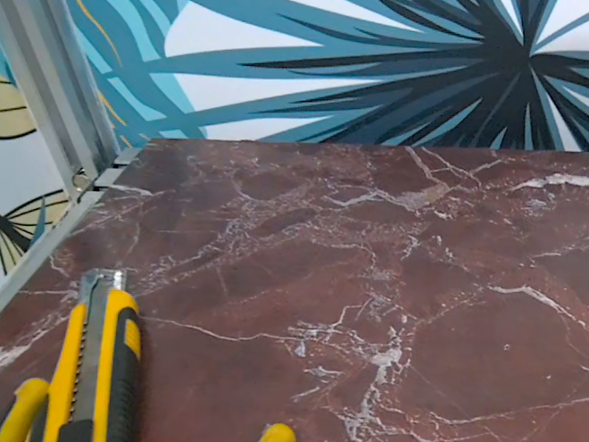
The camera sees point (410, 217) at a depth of 35.3 cm.
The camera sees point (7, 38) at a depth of 46.3 cm.
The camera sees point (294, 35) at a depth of 43.9 cm.
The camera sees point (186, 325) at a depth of 30.7 cm.
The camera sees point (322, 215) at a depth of 36.8 cm.
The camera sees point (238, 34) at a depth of 45.0 cm.
